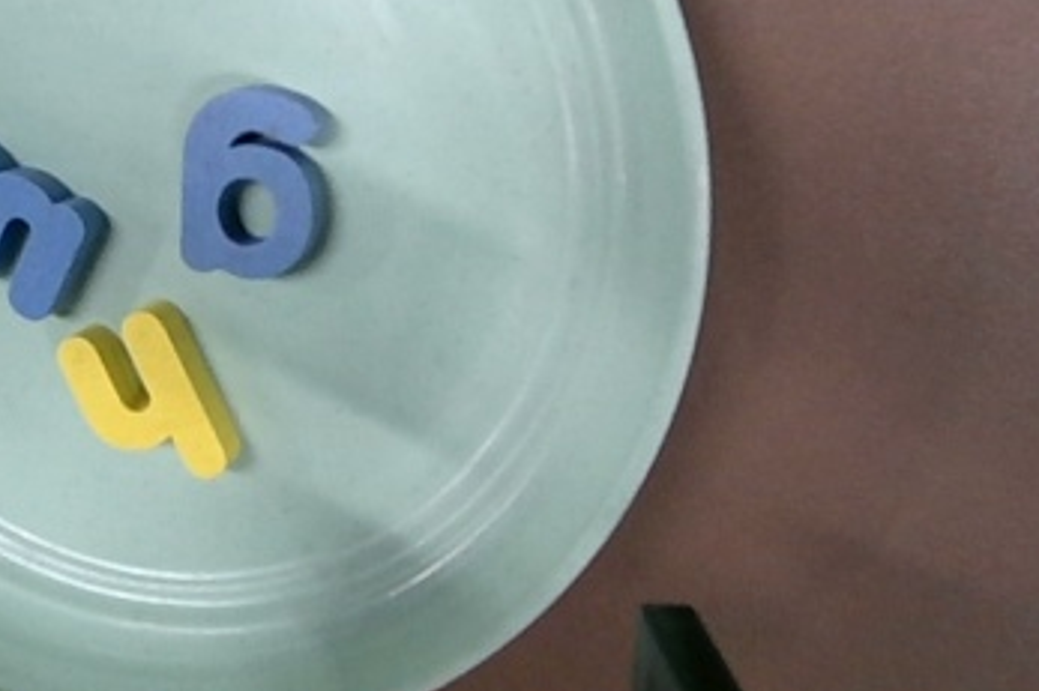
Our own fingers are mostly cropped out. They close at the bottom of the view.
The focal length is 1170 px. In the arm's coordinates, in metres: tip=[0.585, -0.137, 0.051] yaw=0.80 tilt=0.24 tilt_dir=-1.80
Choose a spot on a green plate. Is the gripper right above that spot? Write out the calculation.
Green plate: at (660, 88)
Where the gripper would land: (367, 506)
Offset right in the image ≈ 0.049 m
Offset up in the image ≈ 0.078 m
Image right, in the arm's axes = (cos(yaw), sin(yaw)) = (cos(0.80), sin(0.80)) = (0.697, 0.717)
Image up, in the arm's axes = (-sin(yaw), cos(yaw)) = (-0.717, 0.697)
Move = offset right × image right + offset up × image up = 0.049 × (0.697, 0.717) + 0.078 × (-0.717, 0.697) = (-0.022, 0.089) m
Target = tip + move = (0.585, -0.137) + (-0.022, 0.089) = (0.563, -0.048) m
Distance to move = √((-0.022)² + 0.089²) = 0.092 m
Lined up (within 0.02 m)? 0.092 ≥ 0.02, so no
